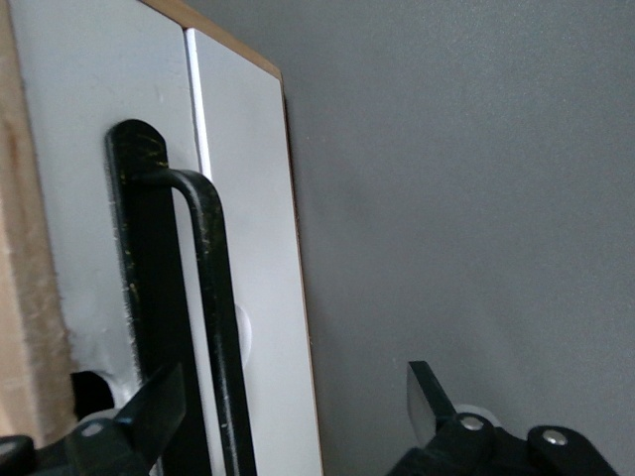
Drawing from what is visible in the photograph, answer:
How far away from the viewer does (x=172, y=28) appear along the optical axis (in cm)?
17.7

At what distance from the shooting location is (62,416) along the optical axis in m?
0.12

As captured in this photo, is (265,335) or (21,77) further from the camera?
(265,335)

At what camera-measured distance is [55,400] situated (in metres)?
0.12

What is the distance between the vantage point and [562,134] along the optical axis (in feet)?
0.79

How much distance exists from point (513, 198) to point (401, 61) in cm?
12.1

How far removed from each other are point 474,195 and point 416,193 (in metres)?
0.04

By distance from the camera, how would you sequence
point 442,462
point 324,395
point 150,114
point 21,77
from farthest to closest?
point 324,395 > point 150,114 > point 21,77 > point 442,462

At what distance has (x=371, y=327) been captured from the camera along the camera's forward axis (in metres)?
0.30

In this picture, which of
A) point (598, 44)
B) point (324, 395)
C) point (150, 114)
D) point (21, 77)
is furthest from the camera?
point (324, 395)

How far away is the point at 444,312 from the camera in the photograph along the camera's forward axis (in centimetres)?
27.8

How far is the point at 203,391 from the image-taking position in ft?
0.59

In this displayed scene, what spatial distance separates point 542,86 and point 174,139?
0.733ft

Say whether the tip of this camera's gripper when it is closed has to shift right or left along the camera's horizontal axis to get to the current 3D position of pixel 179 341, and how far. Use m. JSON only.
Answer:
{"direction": "left", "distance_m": 0.051}

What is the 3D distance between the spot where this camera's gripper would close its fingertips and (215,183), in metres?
0.11

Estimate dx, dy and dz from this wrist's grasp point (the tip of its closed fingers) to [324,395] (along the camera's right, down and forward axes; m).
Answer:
(0.014, 0.065, 0.154)

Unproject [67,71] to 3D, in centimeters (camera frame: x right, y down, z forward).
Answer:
(-8.5, -5.7, 12.8)

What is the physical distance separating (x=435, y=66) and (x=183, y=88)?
169 mm

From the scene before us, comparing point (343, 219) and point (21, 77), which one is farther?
point (343, 219)

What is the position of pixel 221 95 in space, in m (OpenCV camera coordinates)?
(-0.054, -0.080, 0.208)

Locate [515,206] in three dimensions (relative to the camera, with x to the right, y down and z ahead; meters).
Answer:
(0.130, -0.024, 0.255)

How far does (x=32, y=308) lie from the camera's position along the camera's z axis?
0.11m

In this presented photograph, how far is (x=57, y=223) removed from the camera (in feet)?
0.40

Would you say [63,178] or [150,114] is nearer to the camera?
[63,178]

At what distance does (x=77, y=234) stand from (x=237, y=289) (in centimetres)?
9.7

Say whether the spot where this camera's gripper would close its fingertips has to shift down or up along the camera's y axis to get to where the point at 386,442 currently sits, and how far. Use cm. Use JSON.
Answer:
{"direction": "down", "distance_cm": 9.8}

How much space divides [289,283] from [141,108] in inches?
6.21
